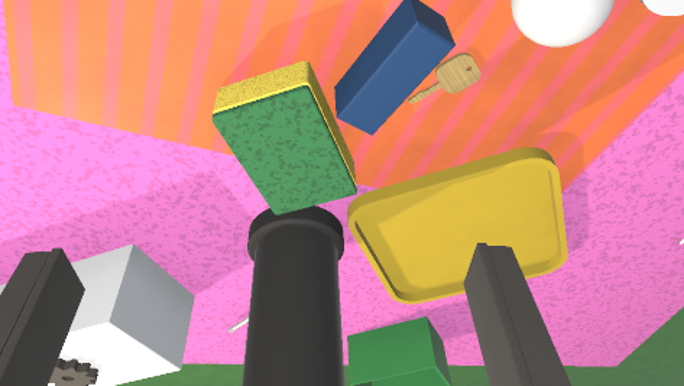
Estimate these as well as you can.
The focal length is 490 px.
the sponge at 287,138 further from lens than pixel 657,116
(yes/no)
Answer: no
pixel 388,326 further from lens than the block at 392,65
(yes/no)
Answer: yes
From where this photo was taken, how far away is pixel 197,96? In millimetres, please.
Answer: around 350 mm
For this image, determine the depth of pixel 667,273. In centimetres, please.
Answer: around 56.1 cm
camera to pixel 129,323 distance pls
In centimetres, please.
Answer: around 44.1 cm
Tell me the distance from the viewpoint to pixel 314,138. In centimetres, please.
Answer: around 33.9 cm
